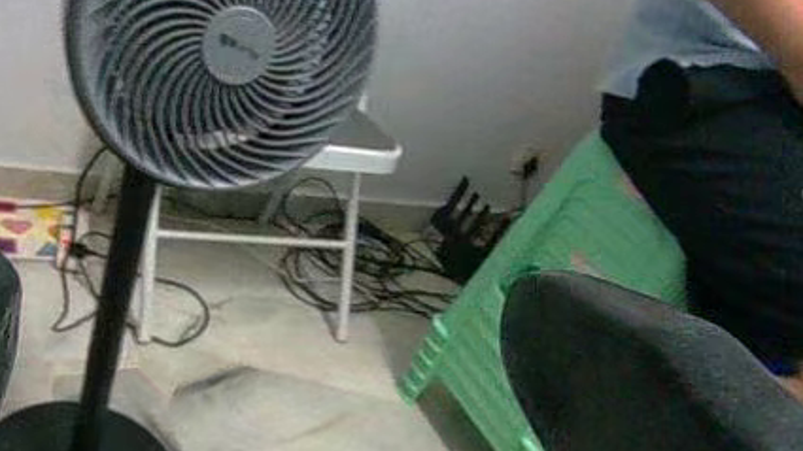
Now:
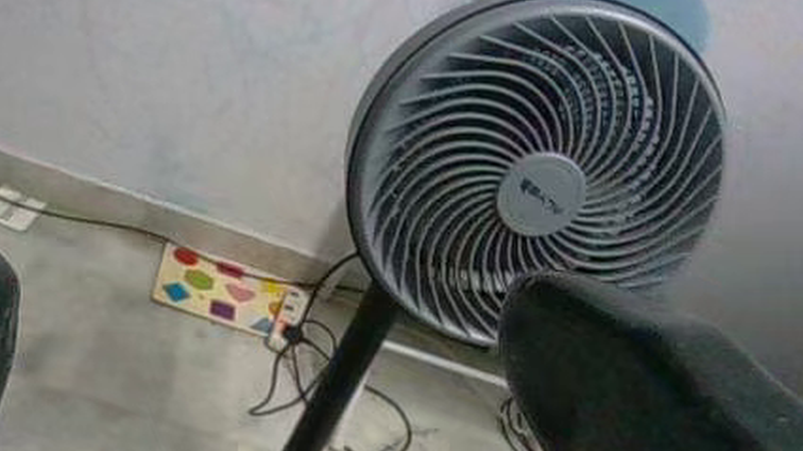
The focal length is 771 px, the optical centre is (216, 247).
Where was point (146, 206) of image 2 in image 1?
out of view
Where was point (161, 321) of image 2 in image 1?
out of view
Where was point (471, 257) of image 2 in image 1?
[196, 116]
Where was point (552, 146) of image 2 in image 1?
[237, 0]
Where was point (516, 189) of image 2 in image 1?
[217, 45]
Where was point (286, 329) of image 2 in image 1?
[70, 247]
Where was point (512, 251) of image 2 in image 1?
[229, 102]
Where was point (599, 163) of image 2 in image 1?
[281, 7]
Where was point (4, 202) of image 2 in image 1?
out of view
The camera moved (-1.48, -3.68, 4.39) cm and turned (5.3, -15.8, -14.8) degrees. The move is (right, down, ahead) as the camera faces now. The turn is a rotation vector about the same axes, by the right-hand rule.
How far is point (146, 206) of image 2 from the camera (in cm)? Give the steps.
Same point in image 1: out of view, so can't triangulate
Estimated depth ~ 148.1 cm
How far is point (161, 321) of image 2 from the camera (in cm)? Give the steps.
Same point in image 1: out of view, so can't triangulate
Estimated depth ~ 132.5 cm
